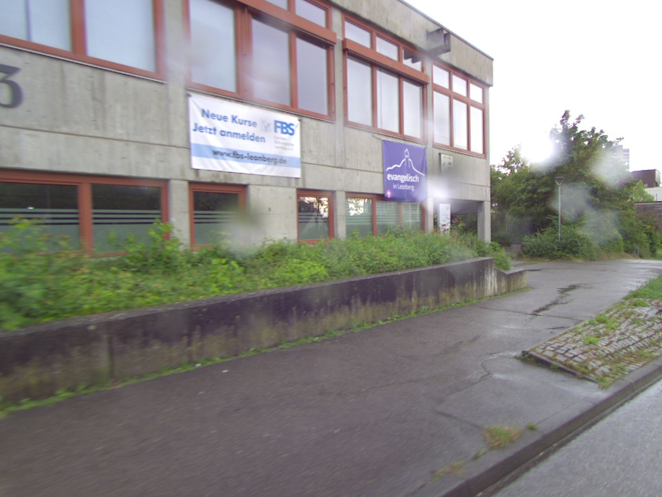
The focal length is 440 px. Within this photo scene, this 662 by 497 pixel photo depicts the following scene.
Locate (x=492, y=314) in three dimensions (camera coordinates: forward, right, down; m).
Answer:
(7.60, 2.87, 1.12)

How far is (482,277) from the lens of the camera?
9.47 metres

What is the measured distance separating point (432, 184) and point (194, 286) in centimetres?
892

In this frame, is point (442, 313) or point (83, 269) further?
point (442, 313)

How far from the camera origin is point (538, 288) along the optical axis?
1083 cm

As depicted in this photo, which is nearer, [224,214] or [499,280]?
[224,214]

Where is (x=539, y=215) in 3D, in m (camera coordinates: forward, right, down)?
(26.25, 12.89, -1.95)

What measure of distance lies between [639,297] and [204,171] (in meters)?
8.78

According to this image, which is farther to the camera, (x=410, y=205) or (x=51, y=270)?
(x=410, y=205)

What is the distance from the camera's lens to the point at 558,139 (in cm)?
2467

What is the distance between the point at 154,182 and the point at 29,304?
3.43 m

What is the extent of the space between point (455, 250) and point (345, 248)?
2.80 meters

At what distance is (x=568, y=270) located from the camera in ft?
49.8

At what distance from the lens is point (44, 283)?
4.20m

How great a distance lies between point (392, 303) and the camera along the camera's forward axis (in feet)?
23.6

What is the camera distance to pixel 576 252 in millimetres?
20783

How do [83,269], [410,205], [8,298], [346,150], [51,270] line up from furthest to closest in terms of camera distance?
[410,205]
[346,150]
[83,269]
[51,270]
[8,298]

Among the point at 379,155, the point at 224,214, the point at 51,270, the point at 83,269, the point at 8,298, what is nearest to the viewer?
the point at 8,298

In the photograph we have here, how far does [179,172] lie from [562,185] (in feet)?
78.3

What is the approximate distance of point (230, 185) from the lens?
8.00m

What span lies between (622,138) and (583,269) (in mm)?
13334

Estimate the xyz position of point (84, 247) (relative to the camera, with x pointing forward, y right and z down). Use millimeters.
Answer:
(6369, -3465, -19)

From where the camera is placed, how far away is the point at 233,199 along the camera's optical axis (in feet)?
27.3
